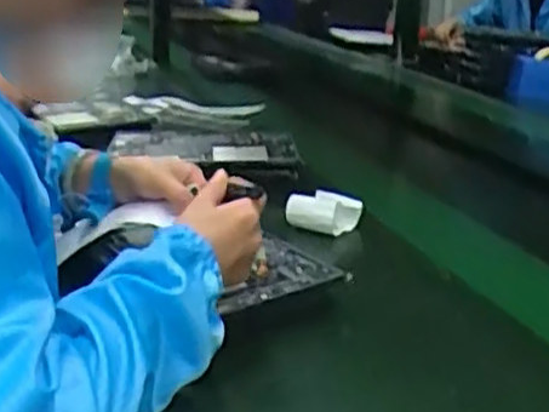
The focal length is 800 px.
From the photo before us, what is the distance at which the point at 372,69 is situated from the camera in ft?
7.140

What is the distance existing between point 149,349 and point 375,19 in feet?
6.285

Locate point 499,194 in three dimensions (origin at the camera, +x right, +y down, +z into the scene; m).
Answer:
(0.459, -0.024, 1.610)

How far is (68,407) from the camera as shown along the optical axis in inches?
18.20

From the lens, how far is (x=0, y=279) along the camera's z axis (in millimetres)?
484

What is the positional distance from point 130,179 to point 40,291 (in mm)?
283

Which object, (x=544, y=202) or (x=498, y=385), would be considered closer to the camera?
(x=498, y=385)

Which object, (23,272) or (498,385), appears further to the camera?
(498,385)

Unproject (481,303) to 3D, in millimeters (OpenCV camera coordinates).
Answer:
(203, 96, 775)

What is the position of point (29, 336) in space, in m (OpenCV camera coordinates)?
(-0.136, 0.073, 0.455)

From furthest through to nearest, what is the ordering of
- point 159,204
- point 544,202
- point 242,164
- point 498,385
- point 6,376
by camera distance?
point 544,202 → point 242,164 → point 159,204 → point 498,385 → point 6,376

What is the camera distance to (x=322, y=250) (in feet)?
2.869

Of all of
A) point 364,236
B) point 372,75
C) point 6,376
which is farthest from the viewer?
point 372,75

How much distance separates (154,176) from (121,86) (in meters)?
1.011

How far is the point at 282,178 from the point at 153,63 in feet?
3.523

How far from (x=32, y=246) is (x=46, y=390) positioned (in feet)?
0.393

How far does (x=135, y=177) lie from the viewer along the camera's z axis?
2.588 ft

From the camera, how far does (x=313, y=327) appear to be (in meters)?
0.712

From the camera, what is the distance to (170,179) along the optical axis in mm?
786

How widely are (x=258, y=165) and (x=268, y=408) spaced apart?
1.710 feet

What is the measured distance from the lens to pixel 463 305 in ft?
2.526

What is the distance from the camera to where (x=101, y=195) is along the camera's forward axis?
31.90 inches

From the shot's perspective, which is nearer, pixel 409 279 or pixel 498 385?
pixel 498 385
